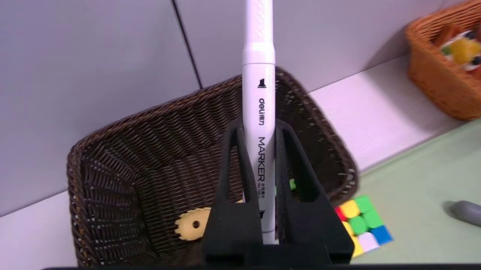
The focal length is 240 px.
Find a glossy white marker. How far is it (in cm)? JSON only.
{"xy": [259, 54], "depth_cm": 10.8}
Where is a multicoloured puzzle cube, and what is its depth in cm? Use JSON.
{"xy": [366, 229], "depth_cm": 26.6}
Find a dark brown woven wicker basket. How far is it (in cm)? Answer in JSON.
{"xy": [142, 165], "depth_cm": 36.4}
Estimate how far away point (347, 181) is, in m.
0.252
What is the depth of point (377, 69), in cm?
44.6
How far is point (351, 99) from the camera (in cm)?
41.8
